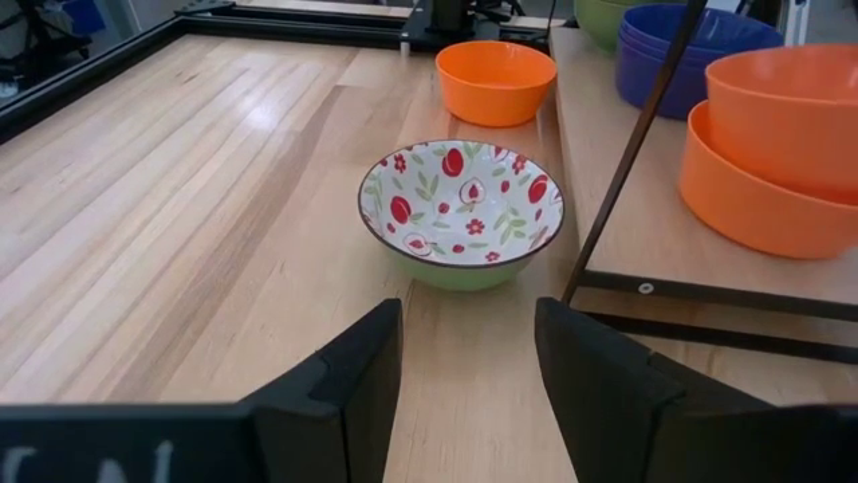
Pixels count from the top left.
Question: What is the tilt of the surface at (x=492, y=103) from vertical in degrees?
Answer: 12

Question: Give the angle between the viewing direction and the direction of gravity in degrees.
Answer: 47

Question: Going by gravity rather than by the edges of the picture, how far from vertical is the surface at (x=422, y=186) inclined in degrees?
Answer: 27

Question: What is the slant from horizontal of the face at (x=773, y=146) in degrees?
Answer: 85

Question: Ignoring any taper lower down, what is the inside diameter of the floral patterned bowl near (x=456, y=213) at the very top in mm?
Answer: 111

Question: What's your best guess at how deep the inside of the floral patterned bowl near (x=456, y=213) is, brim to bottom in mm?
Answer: 45

